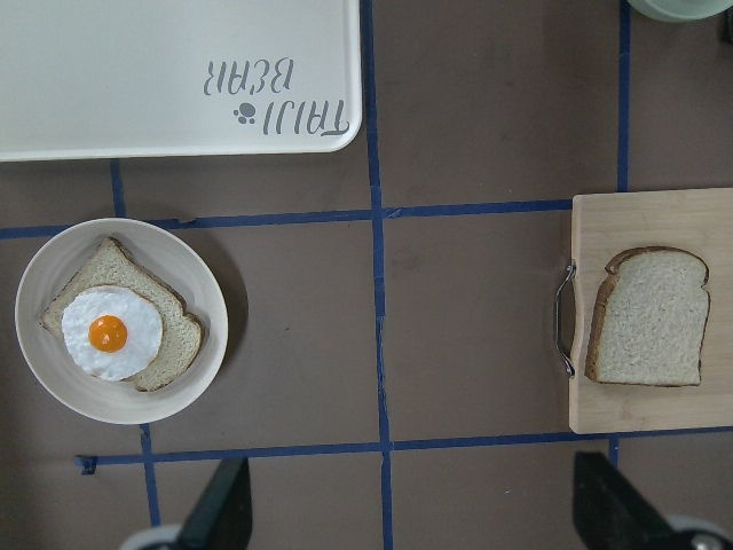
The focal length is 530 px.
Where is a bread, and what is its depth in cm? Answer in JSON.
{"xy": [653, 304], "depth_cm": 50.2}
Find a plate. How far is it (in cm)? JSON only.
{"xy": [108, 401], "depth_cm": 51.8}
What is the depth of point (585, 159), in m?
0.505
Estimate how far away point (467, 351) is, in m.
0.532
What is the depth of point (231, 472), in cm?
13.4
